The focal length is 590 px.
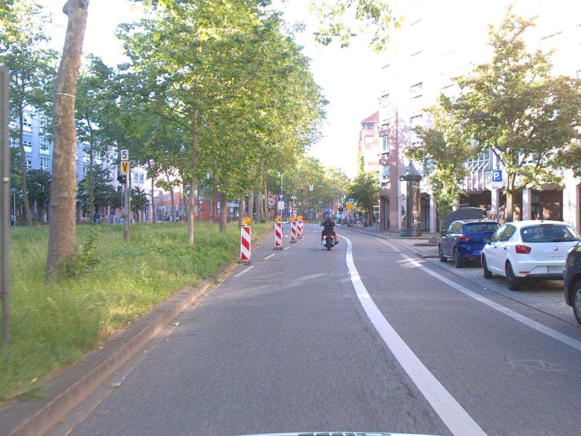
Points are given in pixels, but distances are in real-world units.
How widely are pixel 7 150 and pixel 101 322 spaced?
7.42 feet

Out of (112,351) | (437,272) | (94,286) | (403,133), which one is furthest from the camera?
(403,133)

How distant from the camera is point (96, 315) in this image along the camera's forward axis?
6.86m

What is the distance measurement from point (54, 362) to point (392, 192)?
51.9 m

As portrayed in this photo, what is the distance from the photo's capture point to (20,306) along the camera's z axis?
6518 millimetres

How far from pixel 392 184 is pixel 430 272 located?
40.0 m

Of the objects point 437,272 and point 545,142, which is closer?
point 437,272

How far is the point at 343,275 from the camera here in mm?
15317

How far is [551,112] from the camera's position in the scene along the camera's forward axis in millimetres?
23148

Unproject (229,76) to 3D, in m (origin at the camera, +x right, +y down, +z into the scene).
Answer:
(-1.83, -4.05, 17.65)

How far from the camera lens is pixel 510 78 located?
22.1m

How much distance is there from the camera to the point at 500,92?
20.6 meters

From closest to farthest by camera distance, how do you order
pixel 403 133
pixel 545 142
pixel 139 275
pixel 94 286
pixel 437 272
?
pixel 94 286 < pixel 139 275 < pixel 437 272 < pixel 545 142 < pixel 403 133

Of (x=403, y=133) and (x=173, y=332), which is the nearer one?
(x=173, y=332)

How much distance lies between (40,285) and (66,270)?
1092mm

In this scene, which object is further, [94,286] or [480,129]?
[480,129]

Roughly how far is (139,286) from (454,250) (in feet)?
39.7

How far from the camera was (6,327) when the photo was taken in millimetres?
5724

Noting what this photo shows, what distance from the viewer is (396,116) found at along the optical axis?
55.2 m

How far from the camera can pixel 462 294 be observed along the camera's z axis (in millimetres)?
11861

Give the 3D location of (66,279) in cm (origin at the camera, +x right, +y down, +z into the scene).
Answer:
(-329, 86, 877)

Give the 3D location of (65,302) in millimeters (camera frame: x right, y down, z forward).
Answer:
(-2494, 886, 6609)

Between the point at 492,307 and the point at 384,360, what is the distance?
456 centimetres
